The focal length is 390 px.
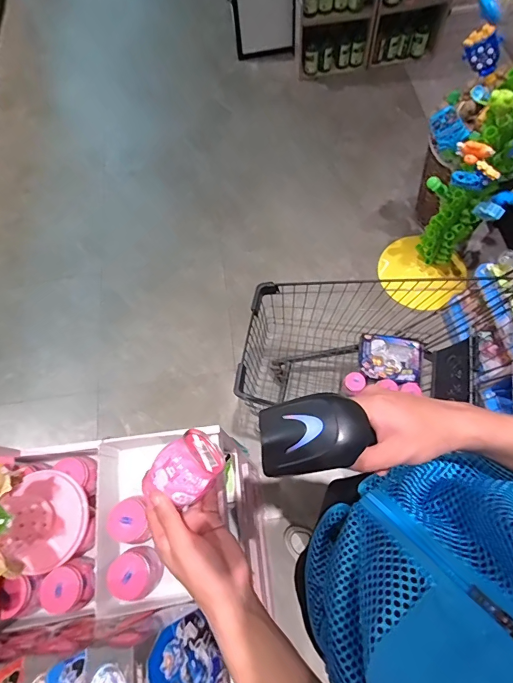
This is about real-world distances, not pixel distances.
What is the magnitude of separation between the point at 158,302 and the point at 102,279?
1.074ft

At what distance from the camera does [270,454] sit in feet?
1.178

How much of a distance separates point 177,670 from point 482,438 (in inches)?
16.43

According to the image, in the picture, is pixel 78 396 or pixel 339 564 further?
pixel 78 396

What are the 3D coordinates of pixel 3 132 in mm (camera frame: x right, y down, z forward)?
(-1414, -1168, 2178)

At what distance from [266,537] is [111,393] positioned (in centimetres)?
89.5

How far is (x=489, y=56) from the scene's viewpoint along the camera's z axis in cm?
96.4

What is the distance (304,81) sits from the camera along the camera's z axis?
2.304 metres

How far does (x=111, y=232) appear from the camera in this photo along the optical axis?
1956mm

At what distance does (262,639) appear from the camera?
377 millimetres

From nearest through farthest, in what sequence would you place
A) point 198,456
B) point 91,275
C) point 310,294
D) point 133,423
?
point 198,456, point 310,294, point 133,423, point 91,275

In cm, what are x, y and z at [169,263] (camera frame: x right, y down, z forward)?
(-41.5, -37.3, 185.7)

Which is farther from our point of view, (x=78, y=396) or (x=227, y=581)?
(x=78, y=396)

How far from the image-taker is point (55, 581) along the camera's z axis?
535 mm

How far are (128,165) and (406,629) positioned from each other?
2.301m

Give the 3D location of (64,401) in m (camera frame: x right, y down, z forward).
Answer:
(-0.836, 0.261, 1.701)

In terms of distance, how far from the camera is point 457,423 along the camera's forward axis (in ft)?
1.208

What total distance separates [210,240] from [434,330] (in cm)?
111.2

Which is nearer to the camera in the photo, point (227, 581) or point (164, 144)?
point (227, 581)

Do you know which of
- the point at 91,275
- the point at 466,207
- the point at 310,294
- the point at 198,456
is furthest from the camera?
the point at 91,275

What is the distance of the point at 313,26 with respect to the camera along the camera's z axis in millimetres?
2073

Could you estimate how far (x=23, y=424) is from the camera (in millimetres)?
1677

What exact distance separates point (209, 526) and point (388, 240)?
70.66 inches
